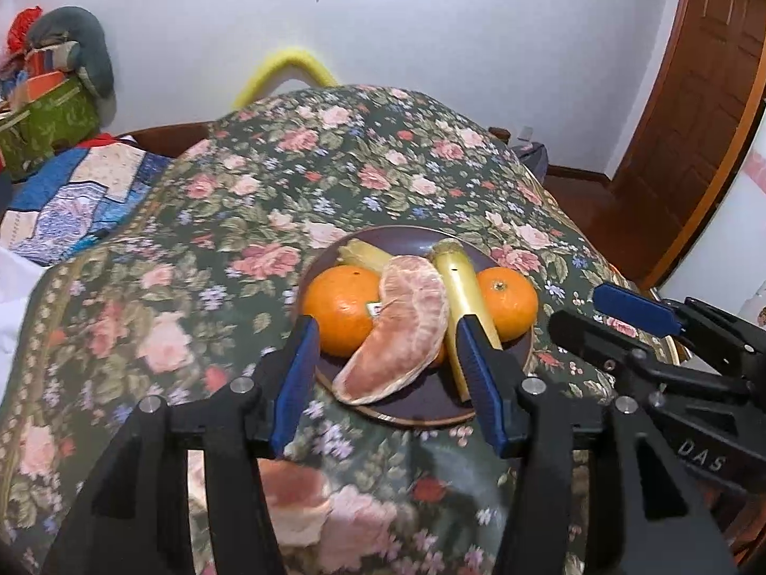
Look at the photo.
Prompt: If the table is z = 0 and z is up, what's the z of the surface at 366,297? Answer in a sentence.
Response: Relative to the table, the height of the surface at 366,297 is 5.1 cm.

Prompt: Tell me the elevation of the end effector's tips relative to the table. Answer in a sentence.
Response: The fingertips are 10.1 cm off the table.

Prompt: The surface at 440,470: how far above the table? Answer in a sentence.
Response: Relative to the table, the height of the surface at 440,470 is 0.0 cm.

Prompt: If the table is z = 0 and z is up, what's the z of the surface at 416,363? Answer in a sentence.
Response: Relative to the table, the height of the surface at 416,363 is 4.0 cm.

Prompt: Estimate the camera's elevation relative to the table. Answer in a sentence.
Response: The camera is 20.8 cm above the table.

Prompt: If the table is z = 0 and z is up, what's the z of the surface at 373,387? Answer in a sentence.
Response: Measured up from the table, the surface at 373,387 is at 2.5 cm.

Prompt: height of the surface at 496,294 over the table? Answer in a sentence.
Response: The surface at 496,294 is 5.2 cm above the table.

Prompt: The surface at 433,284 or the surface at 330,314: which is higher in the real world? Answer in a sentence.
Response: The one that's higher is the surface at 433,284.

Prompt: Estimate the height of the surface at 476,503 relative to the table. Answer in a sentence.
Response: Relative to the table, the height of the surface at 476,503 is 0.0 cm.

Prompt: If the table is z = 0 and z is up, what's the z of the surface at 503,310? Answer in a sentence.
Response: Relative to the table, the height of the surface at 503,310 is 4.7 cm.

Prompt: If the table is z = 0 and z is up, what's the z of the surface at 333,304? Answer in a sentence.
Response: Measured up from the table, the surface at 333,304 is at 4.7 cm.

